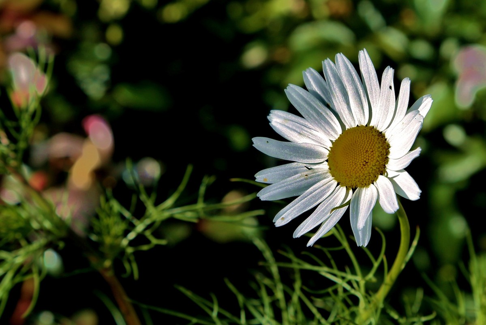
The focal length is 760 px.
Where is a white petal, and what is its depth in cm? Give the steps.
Pixel: (290, 150)
Edge pixels: (253, 143), (326, 156)
Size in the image = √((326 − 253)² + (156 − 143)²) = 74 px
Actual size ≈ 1.5 cm
Depth = focal length × actual size ÷ size in the image = 760 × 1.5 ÷ 74 = 15.4 cm
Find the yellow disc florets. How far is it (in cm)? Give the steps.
Pixel: (358, 156)
Edge pixels: (337, 181), (380, 132)
Size in the image = √((380 − 337)² + (181 − 132)²) = 65 px
Actual size ≈ 1.3 cm
Depth = focal length × actual size ÷ size in the image = 760 × 1.3 ÷ 65 = 15.2 cm
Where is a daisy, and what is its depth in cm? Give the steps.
Pixel: (343, 147)
Edge pixels: (295, 236), (388, 66)
Size in the image = √((388 − 295)² + (236 − 66)²) = 194 px
Actual size ≈ 3.8 cm
Depth = focal length × actual size ÷ size in the image = 760 × 3.8 ÷ 194 = 14.9 cm
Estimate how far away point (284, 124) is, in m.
0.158
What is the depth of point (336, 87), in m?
0.155
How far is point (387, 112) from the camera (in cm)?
14.7
